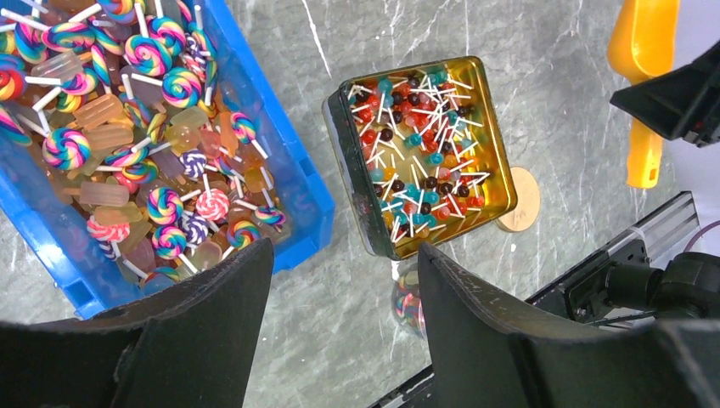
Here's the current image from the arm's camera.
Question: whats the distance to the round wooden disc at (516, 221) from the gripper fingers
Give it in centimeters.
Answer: 37.5 cm.

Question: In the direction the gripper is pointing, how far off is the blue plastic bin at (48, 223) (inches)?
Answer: 1.1 in.

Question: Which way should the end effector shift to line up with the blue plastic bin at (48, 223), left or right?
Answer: Left.

